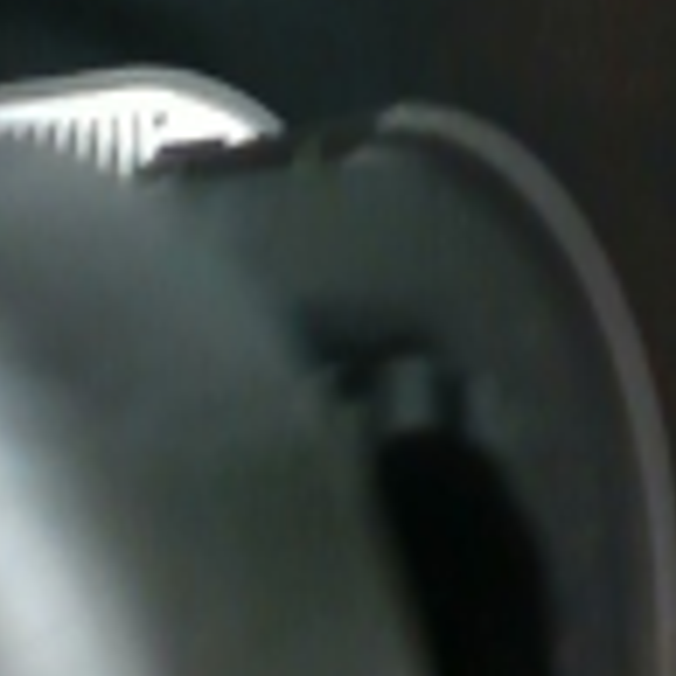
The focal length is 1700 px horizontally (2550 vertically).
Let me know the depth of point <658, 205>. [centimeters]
Close to 50.6 cm.
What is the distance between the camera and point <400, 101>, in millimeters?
About 499 mm from the camera.
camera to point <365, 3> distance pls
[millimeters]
Close to 498 mm.
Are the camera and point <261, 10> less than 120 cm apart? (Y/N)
Y.
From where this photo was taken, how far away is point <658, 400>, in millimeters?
Around 507 mm.
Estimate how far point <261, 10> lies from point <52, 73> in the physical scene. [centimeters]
Looks like 6.2 cm.
